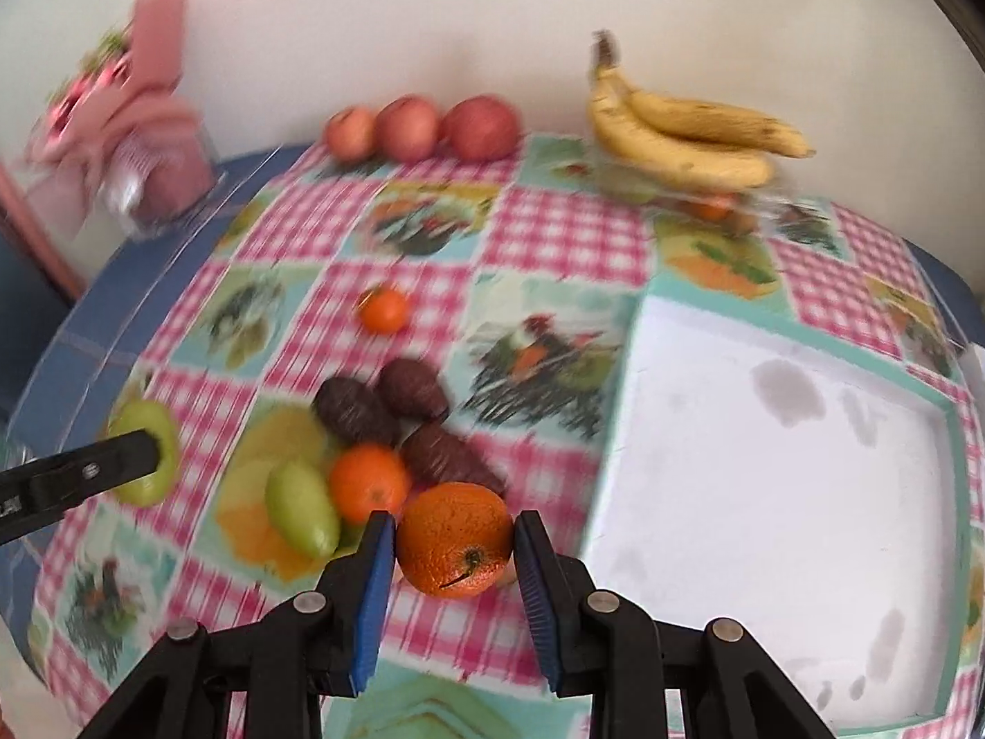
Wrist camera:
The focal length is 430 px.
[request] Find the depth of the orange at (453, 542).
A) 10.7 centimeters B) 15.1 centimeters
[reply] A
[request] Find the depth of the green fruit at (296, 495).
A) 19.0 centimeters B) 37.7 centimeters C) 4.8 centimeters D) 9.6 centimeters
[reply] A
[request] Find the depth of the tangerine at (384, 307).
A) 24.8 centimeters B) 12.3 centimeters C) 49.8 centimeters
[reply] A
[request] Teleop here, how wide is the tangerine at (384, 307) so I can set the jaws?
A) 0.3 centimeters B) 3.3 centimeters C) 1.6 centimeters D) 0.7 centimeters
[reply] B
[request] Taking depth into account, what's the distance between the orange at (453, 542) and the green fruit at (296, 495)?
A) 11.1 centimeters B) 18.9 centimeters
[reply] A
